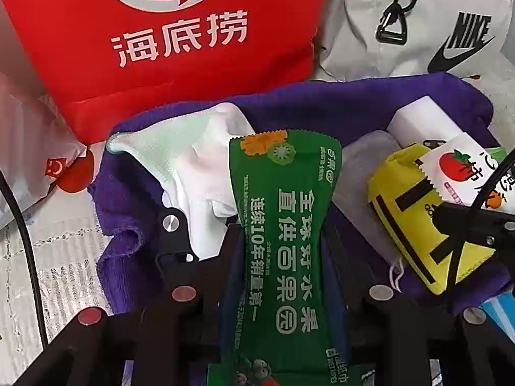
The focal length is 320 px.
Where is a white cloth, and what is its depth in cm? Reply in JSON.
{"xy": [184, 150], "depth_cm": 19.8}
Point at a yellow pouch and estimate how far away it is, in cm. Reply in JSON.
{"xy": [403, 199], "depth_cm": 21.4}
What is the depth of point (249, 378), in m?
0.092
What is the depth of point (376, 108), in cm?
28.2
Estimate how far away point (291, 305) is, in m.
0.105
